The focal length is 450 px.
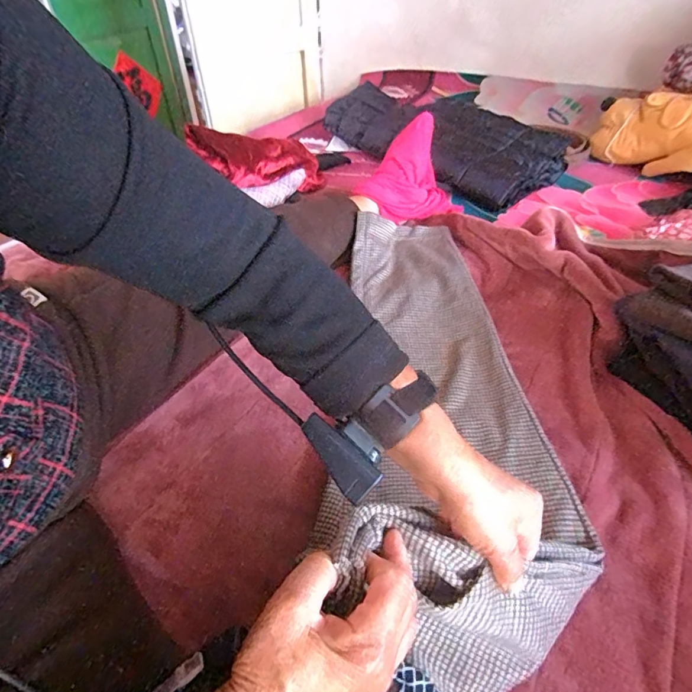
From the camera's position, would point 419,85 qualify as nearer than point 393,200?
No

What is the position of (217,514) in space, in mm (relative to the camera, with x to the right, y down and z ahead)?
(-139, 182, 486)

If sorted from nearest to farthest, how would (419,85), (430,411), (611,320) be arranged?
(430,411)
(611,320)
(419,85)

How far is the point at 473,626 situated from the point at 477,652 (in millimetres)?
47

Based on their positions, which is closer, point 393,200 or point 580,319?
point 580,319

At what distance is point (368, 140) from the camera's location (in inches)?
46.48

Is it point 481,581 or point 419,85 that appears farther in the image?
point 419,85

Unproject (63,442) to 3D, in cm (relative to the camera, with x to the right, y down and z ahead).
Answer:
(-23.0, 7.8, 36.5)

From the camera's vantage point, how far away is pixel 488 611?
336 mm

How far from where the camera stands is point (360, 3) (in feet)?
5.124

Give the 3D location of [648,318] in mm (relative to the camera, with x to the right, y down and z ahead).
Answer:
(367, -33, 546)

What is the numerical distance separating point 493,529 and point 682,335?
1.201 feet

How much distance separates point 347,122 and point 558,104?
637 mm

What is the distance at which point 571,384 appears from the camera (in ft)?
1.898

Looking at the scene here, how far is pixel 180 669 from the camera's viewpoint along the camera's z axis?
0.289 meters

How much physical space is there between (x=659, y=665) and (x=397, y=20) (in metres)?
1.803

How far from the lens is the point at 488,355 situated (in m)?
0.612

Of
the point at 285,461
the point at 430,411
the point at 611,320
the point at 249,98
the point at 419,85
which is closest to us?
the point at 430,411

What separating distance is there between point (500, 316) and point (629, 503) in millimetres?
312

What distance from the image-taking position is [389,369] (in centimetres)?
31.6

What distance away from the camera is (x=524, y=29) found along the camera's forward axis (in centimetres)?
135.3

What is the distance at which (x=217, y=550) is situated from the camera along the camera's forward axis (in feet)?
1.517

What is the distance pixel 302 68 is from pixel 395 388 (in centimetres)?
180.1
